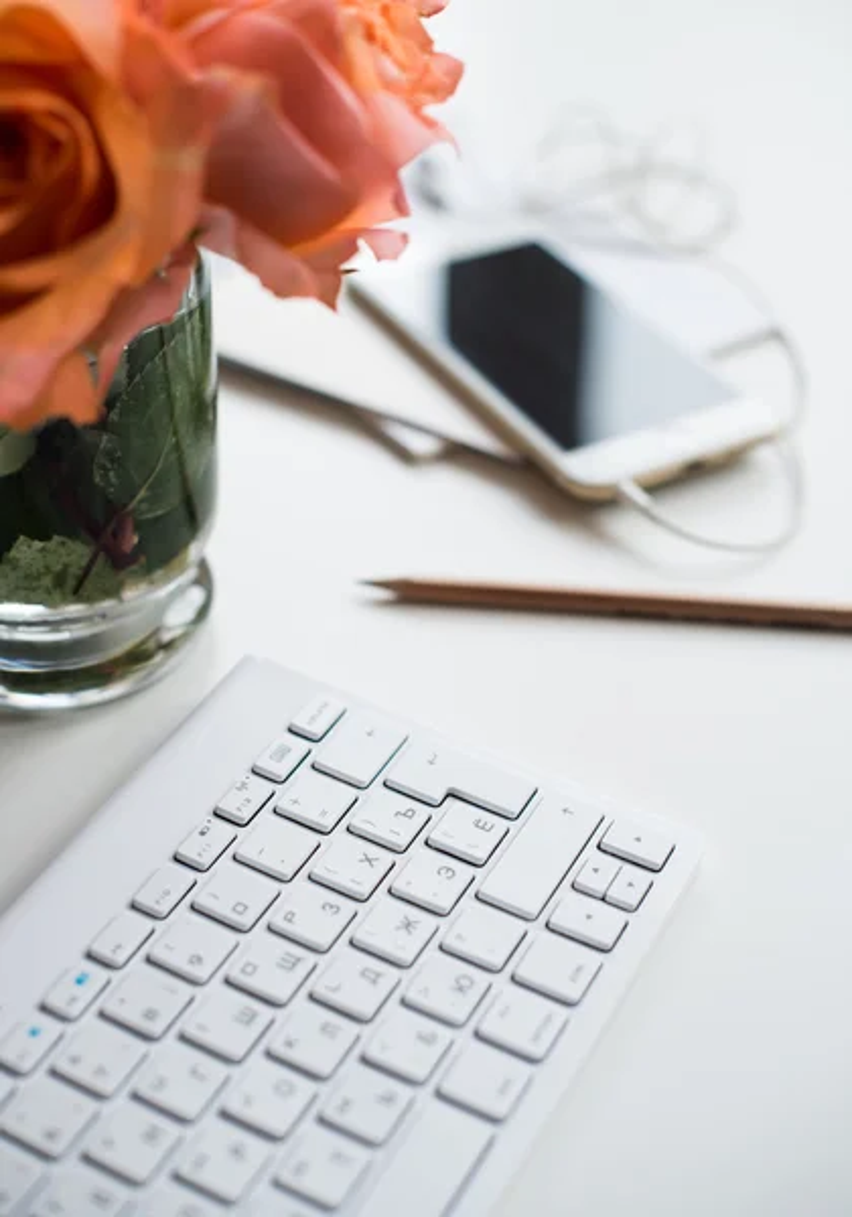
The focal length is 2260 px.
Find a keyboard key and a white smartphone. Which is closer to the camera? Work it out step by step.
Keyboard key: pixel (457, 779), depth ≈ 51.2 cm
White smartphone: pixel (564, 368), depth ≈ 63.1 cm
Comparison: 51.2 < 63.1
Answer: keyboard key
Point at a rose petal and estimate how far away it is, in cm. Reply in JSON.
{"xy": [272, 171], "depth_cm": 42.9}
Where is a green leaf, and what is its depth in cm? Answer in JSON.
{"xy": [161, 426], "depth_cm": 50.0}
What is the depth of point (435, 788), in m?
0.510
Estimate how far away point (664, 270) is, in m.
0.696
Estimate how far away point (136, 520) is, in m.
0.506
